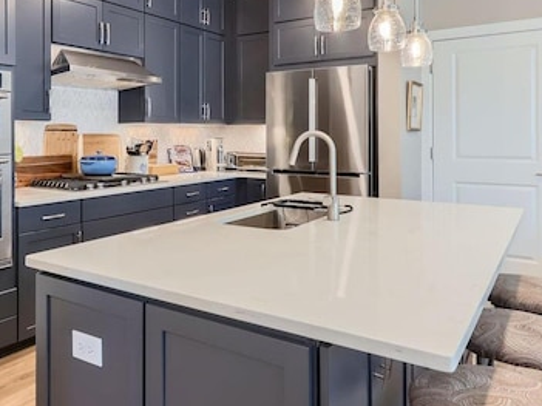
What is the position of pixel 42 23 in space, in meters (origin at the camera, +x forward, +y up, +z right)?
(2.98, 1.13, -1.45)

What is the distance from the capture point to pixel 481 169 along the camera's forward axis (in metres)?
4.27

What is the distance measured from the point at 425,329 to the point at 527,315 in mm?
1144

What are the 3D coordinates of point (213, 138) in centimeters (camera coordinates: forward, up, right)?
(511, 67, -60)

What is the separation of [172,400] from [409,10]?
362 centimetres

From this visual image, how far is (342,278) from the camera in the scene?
4.41 feet

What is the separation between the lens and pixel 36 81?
2.98m

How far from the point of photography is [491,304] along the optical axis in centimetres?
246

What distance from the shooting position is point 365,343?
0.98 m

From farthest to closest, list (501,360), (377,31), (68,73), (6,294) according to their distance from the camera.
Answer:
(68,73) → (6,294) → (377,31) → (501,360)

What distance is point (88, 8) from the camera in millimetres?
3294

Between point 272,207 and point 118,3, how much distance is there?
6.87ft

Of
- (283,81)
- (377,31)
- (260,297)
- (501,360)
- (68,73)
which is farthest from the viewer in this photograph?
(283,81)

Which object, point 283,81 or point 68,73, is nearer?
point 68,73

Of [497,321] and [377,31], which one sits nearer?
[497,321]

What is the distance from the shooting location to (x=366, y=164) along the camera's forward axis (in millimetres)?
3874

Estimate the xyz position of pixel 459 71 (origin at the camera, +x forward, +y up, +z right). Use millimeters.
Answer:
(4255, 1078, 1510)

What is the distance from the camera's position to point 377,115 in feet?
12.7

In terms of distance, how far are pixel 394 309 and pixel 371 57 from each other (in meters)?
3.10

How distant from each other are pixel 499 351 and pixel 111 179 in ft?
8.51

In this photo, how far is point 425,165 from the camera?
447cm

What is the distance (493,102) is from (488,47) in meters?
0.44
